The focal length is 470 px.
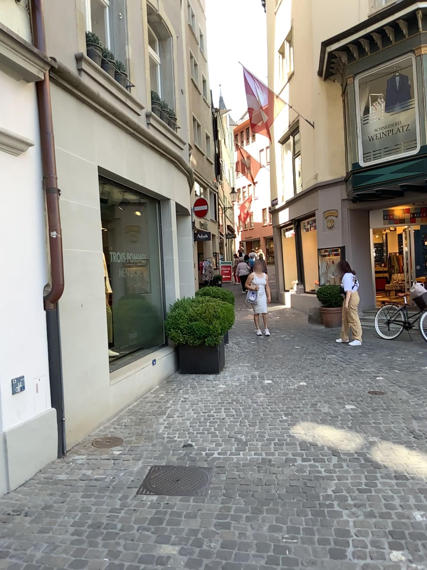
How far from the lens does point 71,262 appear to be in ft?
14.8

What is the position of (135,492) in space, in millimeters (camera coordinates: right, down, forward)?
(-565, 1498, 3402)

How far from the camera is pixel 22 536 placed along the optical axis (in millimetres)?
2859

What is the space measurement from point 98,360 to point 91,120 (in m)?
2.47

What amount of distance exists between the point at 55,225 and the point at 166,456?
2.16 m

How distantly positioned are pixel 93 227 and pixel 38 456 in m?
2.22

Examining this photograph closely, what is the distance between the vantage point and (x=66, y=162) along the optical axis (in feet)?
14.6

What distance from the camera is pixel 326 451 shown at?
13.1 ft

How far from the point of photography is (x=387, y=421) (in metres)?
4.61

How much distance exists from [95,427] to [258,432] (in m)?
1.61

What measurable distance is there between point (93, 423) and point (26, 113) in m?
2.90

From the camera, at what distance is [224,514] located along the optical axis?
3055mm

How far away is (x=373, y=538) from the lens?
2744 millimetres

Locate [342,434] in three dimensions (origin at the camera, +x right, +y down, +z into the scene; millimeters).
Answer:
(1178, 1386, 4355)

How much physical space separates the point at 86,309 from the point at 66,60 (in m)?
2.36

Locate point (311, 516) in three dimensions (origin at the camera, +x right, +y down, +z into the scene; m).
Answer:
(0.61, 1.48, 3.00)

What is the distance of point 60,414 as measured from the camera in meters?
4.03

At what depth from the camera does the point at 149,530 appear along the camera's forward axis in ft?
9.51
